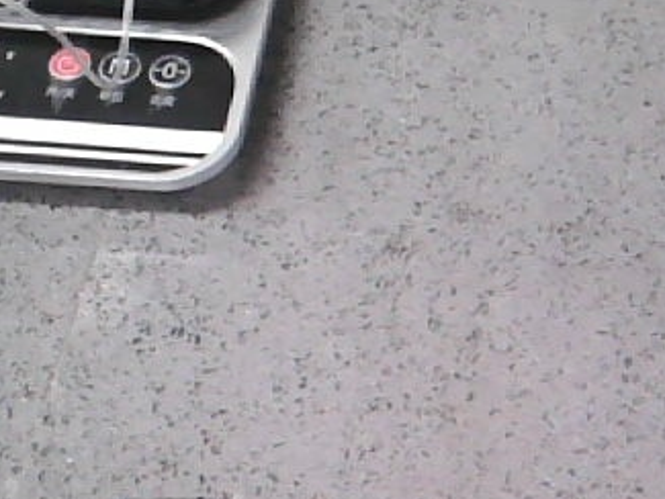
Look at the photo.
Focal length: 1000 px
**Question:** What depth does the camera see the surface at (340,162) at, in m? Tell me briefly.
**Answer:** In camera coordinates, the surface at (340,162) has a depth of 0.307 meters.

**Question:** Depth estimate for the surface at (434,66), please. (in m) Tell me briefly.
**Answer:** The surface at (434,66) has a depth from the camera of 0.324 meters.

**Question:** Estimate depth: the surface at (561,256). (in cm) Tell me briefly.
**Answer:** Looking through the camera, the surface at (561,256) is about 28.1 centimeters away.

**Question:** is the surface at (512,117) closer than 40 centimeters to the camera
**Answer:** yes

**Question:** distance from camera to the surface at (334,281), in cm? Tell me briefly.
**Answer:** Looking through the camera, the surface at (334,281) is about 28.4 centimeters away.

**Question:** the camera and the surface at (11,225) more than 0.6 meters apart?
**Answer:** no

